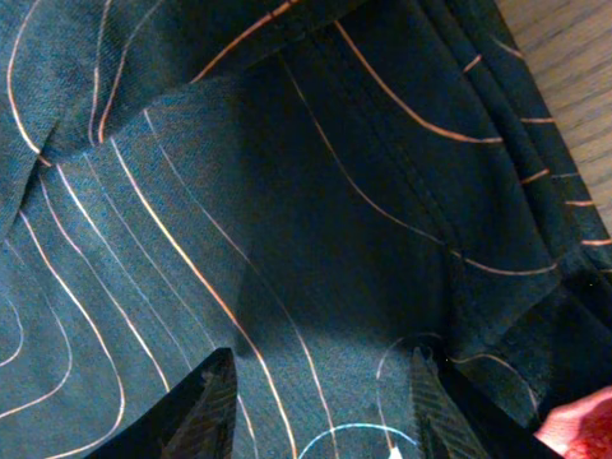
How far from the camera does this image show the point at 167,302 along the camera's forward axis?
0.352 ft

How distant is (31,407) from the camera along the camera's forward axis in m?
0.133

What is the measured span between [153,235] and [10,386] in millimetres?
80

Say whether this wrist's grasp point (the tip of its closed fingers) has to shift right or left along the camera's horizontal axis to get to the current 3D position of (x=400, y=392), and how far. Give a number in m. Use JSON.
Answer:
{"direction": "right", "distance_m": 0.019}

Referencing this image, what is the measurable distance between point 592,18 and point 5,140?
0.415ft

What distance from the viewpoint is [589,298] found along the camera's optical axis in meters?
0.082

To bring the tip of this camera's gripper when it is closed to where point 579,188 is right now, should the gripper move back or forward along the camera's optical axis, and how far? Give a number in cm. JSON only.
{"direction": "back", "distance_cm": 1.8}

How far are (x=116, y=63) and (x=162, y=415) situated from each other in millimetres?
70

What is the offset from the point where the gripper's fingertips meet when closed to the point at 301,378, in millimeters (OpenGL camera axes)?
(-4, -2, -8)

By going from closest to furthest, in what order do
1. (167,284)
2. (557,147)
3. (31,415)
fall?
(557,147) < (167,284) < (31,415)

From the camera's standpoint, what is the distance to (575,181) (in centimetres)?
7.7

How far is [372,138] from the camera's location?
0.083m

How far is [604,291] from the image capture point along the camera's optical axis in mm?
80

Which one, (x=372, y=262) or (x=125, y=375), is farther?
(x=125, y=375)

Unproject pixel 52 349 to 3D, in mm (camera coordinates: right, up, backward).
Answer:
(-74, -35, -123)

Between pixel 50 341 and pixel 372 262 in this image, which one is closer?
pixel 372 262

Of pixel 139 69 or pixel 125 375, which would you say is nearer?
pixel 139 69

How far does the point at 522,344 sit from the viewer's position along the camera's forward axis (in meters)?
0.087

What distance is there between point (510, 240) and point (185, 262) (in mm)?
73

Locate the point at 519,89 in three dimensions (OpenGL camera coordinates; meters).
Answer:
(0.040, 0.026, -0.074)

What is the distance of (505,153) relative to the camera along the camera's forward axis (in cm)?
7.8

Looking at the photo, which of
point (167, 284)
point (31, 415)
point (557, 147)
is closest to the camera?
point (557, 147)

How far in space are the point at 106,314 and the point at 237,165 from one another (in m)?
0.058

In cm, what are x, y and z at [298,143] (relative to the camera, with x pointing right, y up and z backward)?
(-0.1, 1.8, -8.7)

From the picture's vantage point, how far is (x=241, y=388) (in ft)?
0.357

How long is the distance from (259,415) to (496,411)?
0.064m

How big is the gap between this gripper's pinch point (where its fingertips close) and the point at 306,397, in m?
0.012
